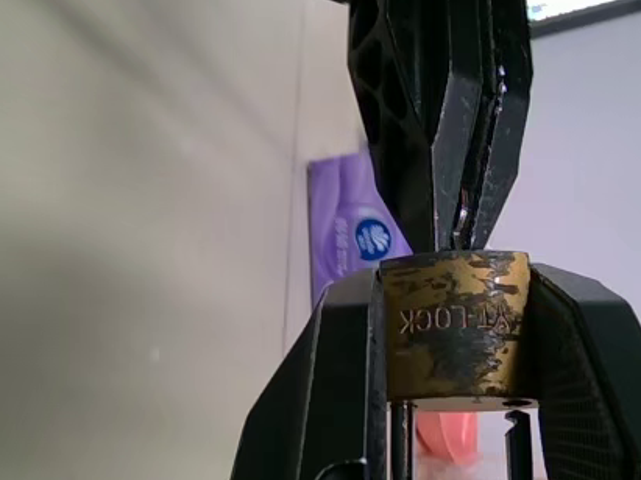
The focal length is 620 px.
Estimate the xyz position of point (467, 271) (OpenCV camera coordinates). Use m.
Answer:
(0.022, 0.005, 0.091)

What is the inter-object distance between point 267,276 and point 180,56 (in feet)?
0.42

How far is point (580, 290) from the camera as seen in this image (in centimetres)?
8.4

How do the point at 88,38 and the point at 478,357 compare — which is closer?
the point at 478,357

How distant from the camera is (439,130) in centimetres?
10.2

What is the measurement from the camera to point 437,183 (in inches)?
4.04

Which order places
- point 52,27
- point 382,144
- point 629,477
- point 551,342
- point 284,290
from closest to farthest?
1. point 629,477
2. point 551,342
3. point 382,144
4. point 52,27
5. point 284,290

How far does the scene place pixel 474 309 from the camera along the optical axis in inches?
3.45

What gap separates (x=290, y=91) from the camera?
43.3cm

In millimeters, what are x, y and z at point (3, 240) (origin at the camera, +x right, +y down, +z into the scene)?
(-96, 0, 192)

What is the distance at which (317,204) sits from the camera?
37.1 cm

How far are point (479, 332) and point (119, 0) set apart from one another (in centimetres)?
23.7

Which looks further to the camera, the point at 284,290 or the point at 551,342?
the point at 284,290

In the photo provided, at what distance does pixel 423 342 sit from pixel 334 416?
2.8 cm

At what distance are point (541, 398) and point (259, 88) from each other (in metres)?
0.34

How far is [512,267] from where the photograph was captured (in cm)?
9.2

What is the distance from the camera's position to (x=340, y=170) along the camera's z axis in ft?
1.22

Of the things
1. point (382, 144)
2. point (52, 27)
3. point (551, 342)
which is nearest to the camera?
point (551, 342)

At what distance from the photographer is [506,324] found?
8.7 cm

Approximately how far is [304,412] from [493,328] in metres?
0.03

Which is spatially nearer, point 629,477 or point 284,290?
point 629,477

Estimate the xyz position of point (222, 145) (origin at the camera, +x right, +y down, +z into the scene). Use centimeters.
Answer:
(-5.2, -5.1, 33.6)

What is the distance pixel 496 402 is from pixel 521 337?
10 mm
